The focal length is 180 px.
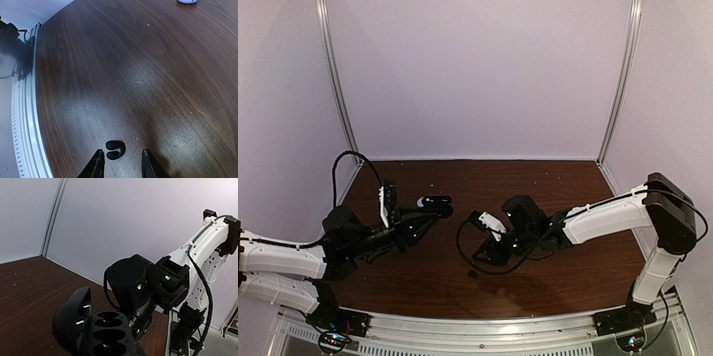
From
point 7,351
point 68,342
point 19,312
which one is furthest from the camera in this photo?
point 19,312

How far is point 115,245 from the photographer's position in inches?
32.22

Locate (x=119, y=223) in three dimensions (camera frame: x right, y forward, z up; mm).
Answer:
(5, 796, 200)

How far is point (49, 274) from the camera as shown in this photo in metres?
0.71

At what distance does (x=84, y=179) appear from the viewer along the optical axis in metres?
0.81

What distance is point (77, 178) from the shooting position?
81.6 centimetres

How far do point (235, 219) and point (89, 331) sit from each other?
1.385 ft

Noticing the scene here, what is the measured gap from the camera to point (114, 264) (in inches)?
10.66

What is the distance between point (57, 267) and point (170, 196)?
2.029 ft

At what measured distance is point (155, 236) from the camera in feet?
2.50

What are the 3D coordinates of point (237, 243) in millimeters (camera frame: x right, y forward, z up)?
(325, 408, 61)

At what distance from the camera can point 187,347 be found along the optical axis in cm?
53.2

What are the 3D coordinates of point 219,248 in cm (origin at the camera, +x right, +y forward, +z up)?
(27.1, 42.2, 4.8)

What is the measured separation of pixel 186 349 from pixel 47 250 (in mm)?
837

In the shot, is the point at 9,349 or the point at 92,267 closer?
the point at 9,349

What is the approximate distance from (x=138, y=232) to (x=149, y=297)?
0.54 m

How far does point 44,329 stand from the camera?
1.350 ft

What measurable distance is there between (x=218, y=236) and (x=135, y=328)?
0.27 m

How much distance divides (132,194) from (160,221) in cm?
17.8

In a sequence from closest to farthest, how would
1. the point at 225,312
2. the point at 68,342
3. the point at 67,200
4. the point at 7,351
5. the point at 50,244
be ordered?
1. the point at 68,342
2. the point at 7,351
3. the point at 225,312
4. the point at 67,200
5. the point at 50,244

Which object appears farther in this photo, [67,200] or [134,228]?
[67,200]

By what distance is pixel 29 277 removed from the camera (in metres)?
0.62

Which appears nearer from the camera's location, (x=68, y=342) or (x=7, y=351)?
(x=68, y=342)
